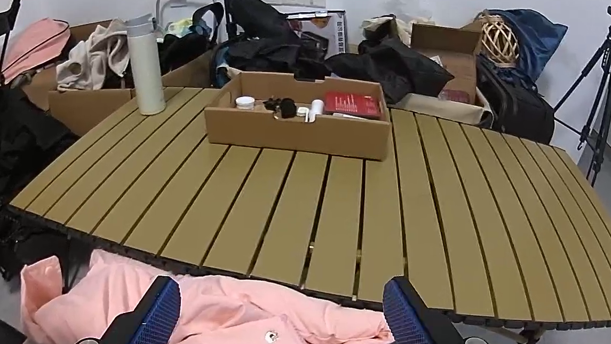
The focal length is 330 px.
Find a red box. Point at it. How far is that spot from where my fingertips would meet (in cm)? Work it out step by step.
Where the fingertips would meet: at (284, 282), depth ≈ 12.9 cm
Red box: at (353, 104), depth ≈ 63.2 cm
Ahead = object depth − fingertip depth = 63.2 − 12.9 = 50.3 cm
Right of the fingertips ≈ 14.3 cm
Down from the fingertips ≈ -21.1 cm
Total distance = √(ahead² + right² + down²) = √(50.3² + 14.3² + (-21.1)²) = 56.4 cm
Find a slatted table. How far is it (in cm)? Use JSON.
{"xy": [341, 215], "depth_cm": 43.8}
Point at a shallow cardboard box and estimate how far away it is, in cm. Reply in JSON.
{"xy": [299, 135], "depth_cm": 54.1}
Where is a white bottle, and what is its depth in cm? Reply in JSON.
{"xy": [145, 65], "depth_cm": 61.7}
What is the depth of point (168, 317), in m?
0.101
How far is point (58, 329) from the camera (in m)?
0.250
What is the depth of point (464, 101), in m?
0.814
